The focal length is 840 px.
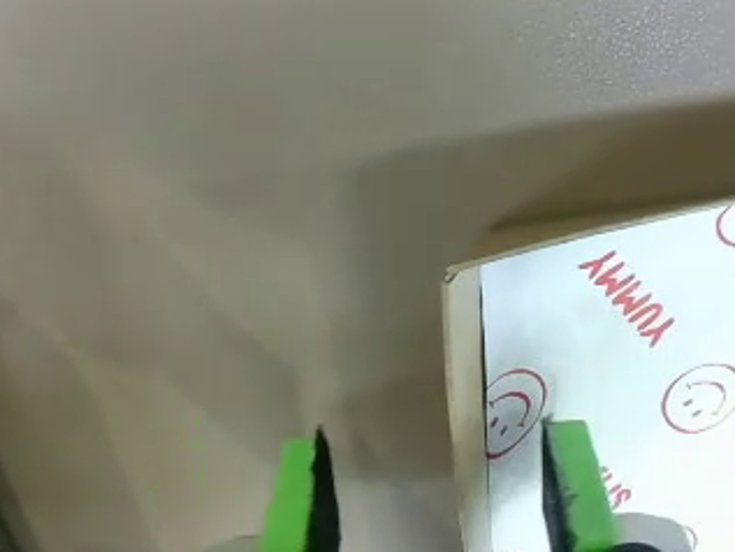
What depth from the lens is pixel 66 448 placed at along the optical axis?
0.163 meters

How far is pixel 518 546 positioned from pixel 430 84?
3.84 inches

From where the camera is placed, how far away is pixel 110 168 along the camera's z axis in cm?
13.8

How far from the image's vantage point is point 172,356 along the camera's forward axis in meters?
0.154

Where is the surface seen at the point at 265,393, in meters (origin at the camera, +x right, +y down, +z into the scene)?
(-0.019, 0.022, 0.157)

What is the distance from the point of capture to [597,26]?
129mm

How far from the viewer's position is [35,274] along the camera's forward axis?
0.146 meters

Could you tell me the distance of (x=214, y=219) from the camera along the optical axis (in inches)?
5.59

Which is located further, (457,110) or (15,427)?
(15,427)

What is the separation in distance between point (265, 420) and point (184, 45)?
7.2cm

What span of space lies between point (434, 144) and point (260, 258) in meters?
0.036

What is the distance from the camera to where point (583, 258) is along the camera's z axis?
14.1 cm

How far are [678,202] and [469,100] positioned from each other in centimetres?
4.3

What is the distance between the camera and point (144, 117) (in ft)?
0.439

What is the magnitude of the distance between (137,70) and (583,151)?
0.247ft

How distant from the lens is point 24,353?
153mm

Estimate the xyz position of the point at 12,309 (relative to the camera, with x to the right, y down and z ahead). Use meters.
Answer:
(-0.067, 0.007, 0.149)

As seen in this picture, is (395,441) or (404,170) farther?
(395,441)

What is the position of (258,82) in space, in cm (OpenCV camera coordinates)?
(-1.8, -3.1, 13.2)

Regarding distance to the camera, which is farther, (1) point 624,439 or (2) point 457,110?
(1) point 624,439

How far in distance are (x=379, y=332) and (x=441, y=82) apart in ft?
0.154
